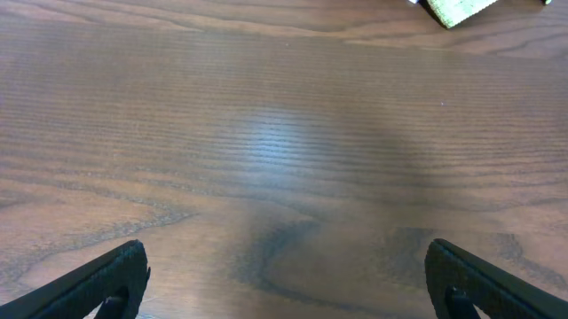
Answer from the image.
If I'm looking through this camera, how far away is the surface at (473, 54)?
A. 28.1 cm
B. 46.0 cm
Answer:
A
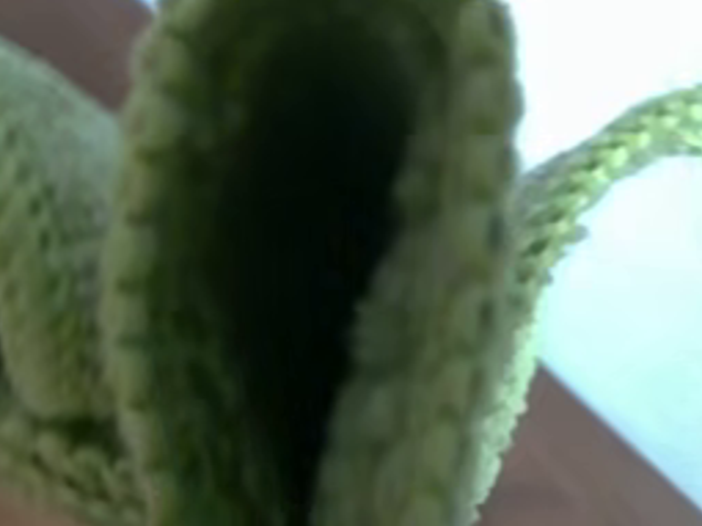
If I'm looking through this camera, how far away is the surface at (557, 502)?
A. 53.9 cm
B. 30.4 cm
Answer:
A
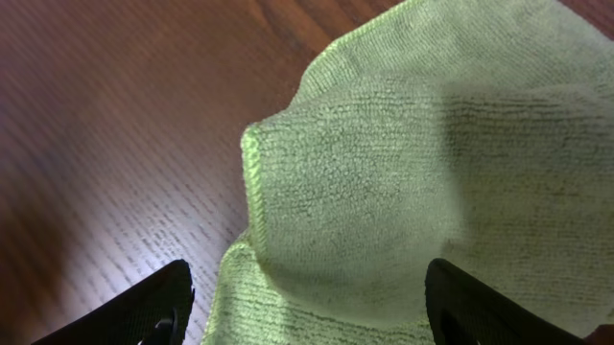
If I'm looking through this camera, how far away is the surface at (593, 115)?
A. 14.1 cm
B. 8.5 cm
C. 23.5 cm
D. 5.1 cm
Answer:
B
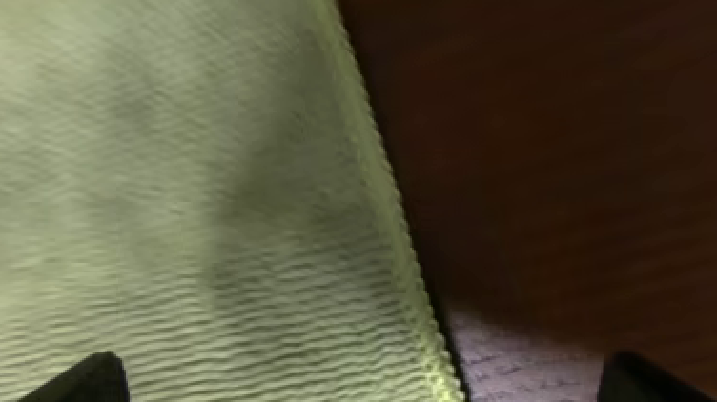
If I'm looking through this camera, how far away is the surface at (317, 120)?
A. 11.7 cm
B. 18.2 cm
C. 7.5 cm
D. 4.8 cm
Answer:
A
